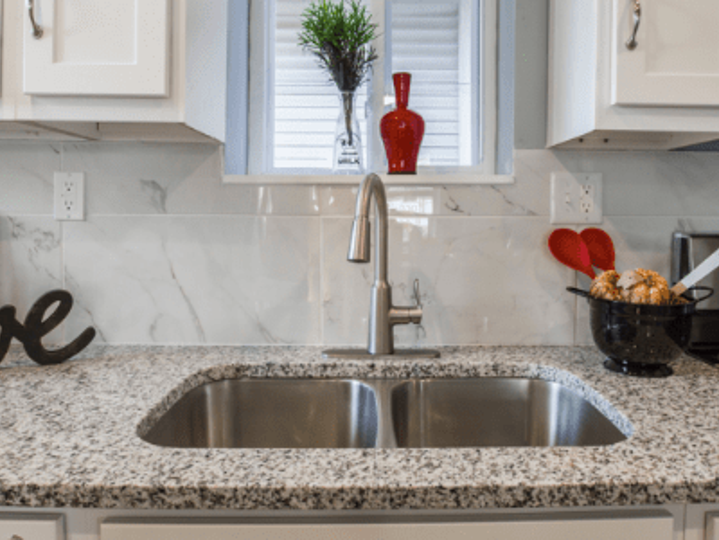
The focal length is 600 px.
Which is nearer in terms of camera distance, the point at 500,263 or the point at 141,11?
the point at 141,11

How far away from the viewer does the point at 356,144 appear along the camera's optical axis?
1.41 m

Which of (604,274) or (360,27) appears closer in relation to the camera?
(604,274)

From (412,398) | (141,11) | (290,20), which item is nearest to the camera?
(141,11)

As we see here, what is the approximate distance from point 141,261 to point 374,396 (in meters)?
0.61

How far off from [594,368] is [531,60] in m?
0.70

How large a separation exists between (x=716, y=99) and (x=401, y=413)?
818 mm

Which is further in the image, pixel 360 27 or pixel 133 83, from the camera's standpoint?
pixel 360 27

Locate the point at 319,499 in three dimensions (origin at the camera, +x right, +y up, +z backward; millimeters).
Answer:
(-45, -259, -680)

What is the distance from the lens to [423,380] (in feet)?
4.01

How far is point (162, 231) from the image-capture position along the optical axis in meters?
1.37

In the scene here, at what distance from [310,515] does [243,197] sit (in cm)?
81

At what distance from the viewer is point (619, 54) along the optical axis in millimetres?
1025

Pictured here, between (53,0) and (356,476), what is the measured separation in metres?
0.93

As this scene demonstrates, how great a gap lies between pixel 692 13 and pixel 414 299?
0.77m

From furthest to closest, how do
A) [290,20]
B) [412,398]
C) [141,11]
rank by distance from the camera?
1. [290,20]
2. [412,398]
3. [141,11]

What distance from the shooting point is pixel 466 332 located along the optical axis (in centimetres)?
137

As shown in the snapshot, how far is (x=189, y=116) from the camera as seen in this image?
3.65 feet

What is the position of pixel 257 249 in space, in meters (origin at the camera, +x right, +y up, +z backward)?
(-0.23, 0.05, -1.37)

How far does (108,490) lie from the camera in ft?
2.25

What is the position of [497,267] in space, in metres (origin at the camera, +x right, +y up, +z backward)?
(0.31, 0.01, -1.36)

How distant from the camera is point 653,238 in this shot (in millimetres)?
1361

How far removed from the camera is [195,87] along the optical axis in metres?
1.14
